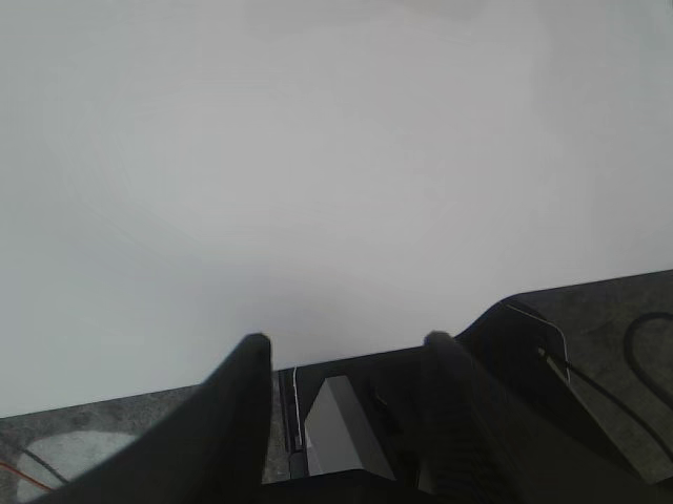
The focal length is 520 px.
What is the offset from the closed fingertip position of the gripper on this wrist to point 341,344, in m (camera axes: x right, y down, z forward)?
(0.001, 0.040, 0.217)

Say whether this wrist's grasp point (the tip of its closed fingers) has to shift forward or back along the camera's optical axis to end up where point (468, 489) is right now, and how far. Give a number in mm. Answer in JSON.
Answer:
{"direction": "back", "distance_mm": 35}

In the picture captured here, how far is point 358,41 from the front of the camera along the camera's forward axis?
34.6 cm

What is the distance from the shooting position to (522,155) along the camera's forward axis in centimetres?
35.9

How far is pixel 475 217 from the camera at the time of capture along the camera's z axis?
0.353 metres

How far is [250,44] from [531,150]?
202 mm

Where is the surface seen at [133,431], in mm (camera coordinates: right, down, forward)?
(-473, 456, 1212)

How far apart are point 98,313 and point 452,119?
10.24 inches

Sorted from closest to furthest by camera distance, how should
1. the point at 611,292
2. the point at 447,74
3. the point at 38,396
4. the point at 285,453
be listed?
the point at 38,396 → the point at 447,74 → the point at 285,453 → the point at 611,292

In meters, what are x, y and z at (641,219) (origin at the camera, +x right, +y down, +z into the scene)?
(0.216, -0.011, 0.369)

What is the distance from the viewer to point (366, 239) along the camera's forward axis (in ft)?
1.123

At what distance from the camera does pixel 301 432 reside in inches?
43.98

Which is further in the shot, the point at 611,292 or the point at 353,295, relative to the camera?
the point at 611,292

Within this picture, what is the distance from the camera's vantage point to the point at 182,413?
84 millimetres

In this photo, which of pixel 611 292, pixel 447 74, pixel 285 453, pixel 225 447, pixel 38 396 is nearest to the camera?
pixel 225 447

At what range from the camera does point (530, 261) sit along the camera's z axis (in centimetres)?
35.7

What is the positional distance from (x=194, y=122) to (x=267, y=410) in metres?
0.253

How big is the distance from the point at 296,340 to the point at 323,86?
6.59 inches

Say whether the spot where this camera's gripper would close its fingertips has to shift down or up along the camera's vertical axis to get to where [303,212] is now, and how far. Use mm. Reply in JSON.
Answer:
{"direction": "up", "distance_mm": 46}

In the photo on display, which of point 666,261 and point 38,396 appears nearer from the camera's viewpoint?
point 38,396

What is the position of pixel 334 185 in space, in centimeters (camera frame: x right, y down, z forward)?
(-0.1, -3.3, 34.0)

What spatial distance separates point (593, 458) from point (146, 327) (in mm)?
294

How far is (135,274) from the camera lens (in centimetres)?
32.1

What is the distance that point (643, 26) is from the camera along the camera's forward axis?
0.375 m

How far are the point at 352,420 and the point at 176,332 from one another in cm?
66.7

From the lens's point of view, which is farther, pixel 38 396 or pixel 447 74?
pixel 447 74

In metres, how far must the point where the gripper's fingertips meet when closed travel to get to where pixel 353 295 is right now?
0.219
